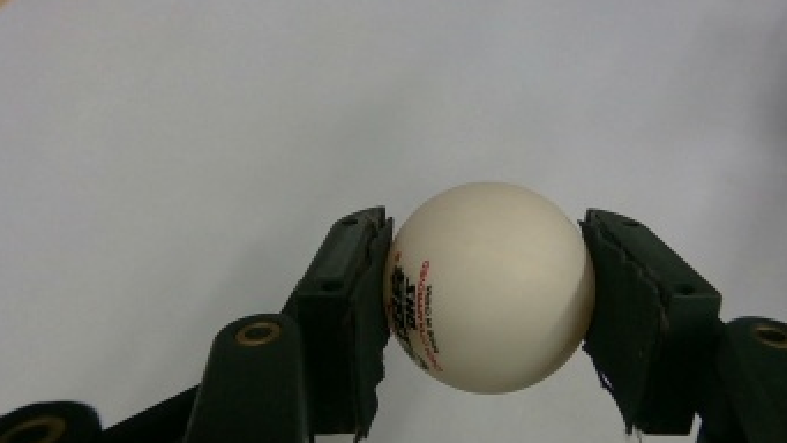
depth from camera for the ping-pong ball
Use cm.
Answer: 7.3 centimetres
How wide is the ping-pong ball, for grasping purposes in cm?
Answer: 3.3 centimetres
